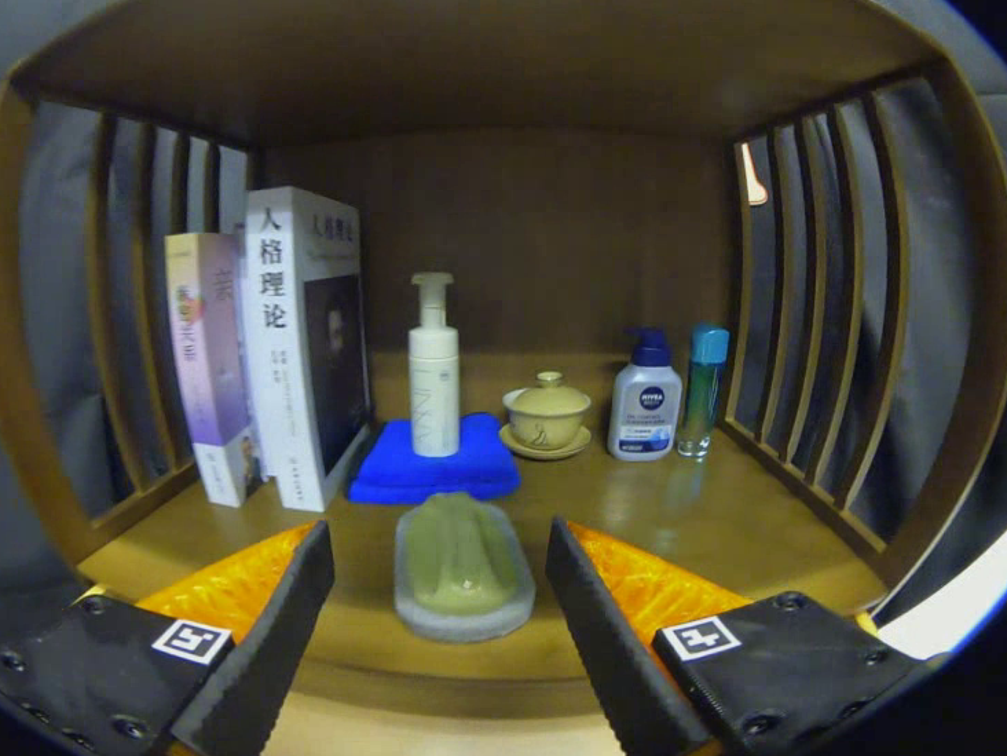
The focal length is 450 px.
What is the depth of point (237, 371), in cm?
31.9
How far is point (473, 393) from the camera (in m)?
0.481
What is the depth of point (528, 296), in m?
0.452
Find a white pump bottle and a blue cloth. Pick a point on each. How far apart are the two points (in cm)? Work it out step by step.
White pump bottle: at (432, 344), depth ≈ 37.1 cm
Blue cloth: at (402, 475), depth ≈ 33.8 cm
Difference across the image ≈ 11.9 cm
Depth difference = 37.1 − 33.8 = 3.3 cm
Total distance = √(difference across the image² + depth difference²) = √(11.9² + 3.3²) = 12.3 cm
